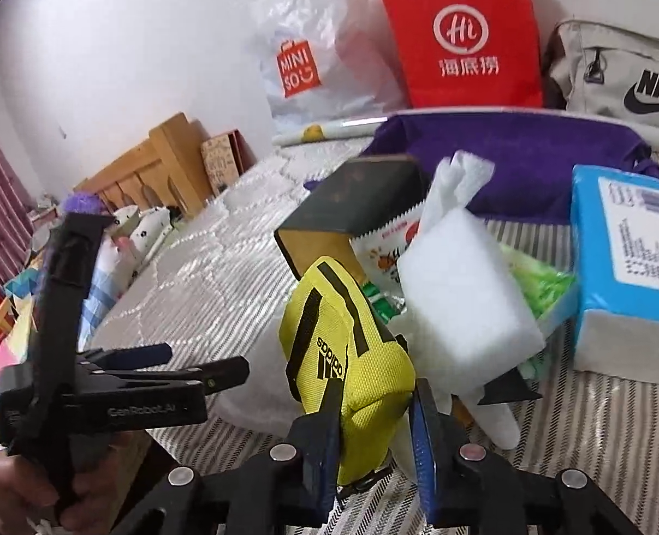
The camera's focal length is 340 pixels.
**Looking at this photo, what's the depth of the spot at pixel column 600, row 354?
(A) 2.0 inches
(B) 8.3 inches
(C) 5.2 inches
(D) 3.2 inches**
C

**Give the depth of the spot at pixel column 490, row 393 relative to the camera.
(A) 2.6 inches
(B) 5.3 inches
(C) 1.2 inches**
B

**I need the actual distance from the spot at pixel column 391, row 90 to the spot at pixel column 600, row 354, not the on-screen one.
(A) 43.0 inches
(B) 21.4 inches**
B

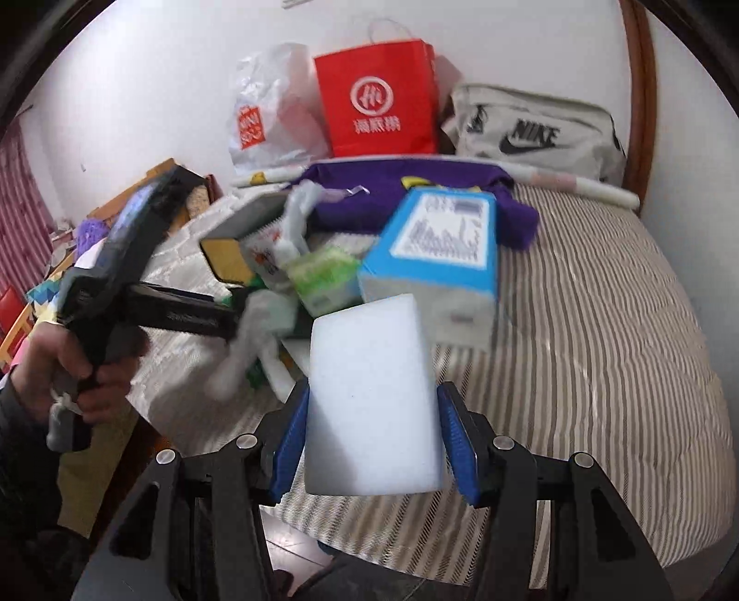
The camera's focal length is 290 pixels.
**Looking at this photo, what's the depth of the spot at pixel column 456, row 183?
(A) 16.2 inches
(B) 1.9 inches
(C) 3.9 inches
(D) 8.0 inches**
A

**Give the depth of the spot at pixel column 459, row 386 relative to the camera.
(A) 7.1 inches
(B) 5.0 inches**
A

**I need the actual distance from the spot at pixel column 221, row 322 to the spot at pixel column 265, row 334, not the on-screen one.
(A) 3.0 inches
(B) 0.3 inches
(C) 1.4 inches
(D) 0.6 inches**
C

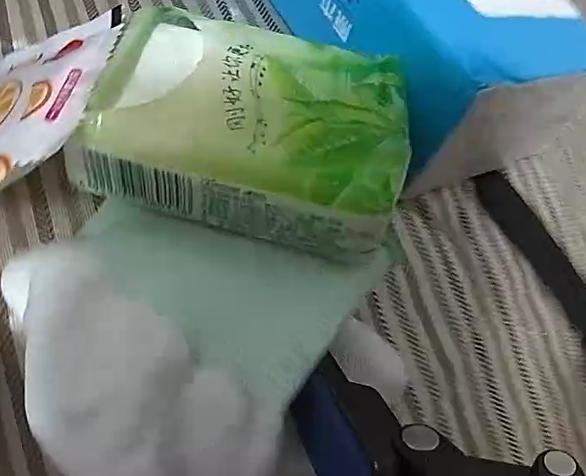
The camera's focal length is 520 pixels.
**Looking at this photo, what's the depth of the spot at pixel column 502, row 315?
(A) 11.1 inches
(B) 19.3 inches
(C) 6.4 inches**
C

**Give the depth of the spot at pixel column 275, row 78 relative to the camera.
(A) 3.1 inches
(B) 4.5 inches**
B

**I need the actual distance from the spot at pixel column 502, row 315 to the spot at pixel column 387, row 31, not the on-screen one.
(A) 2.5 inches
(B) 1.7 inches
(C) 1.1 inches
(D) 3.7 inches**
D

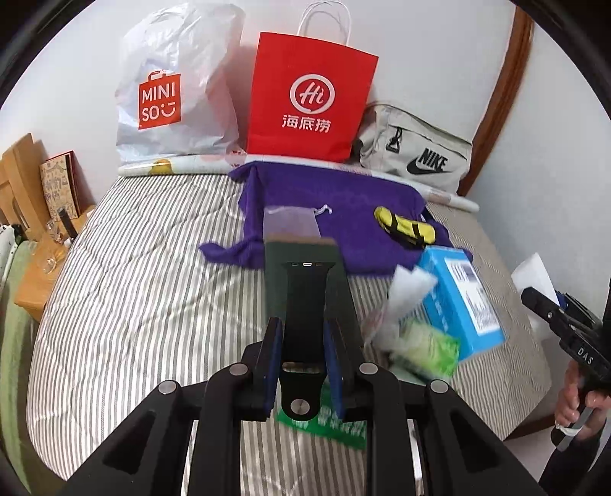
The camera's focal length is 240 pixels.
**Looking at this photo, what's the depth of the spot at pixel column 345, row 443?
(A) 4.8 inches
(B) 9.6 inches
(C) 3.4 inches
(D) 6.8 inches**
D

**Give the depth of the spot at pixel column 209, row 214 relative to the camera.
(A) 12.9 inches
(B) 6.0 inches**
A

**I need the actual distance from the spot at pixel column 177, row 335 to the spot at pixel column 345, row 443, not the on-screen one.
(A) 4.9 inches
(B) 12.4 inches
(C) 7.8 inches
(D) 19.8 inches**
C

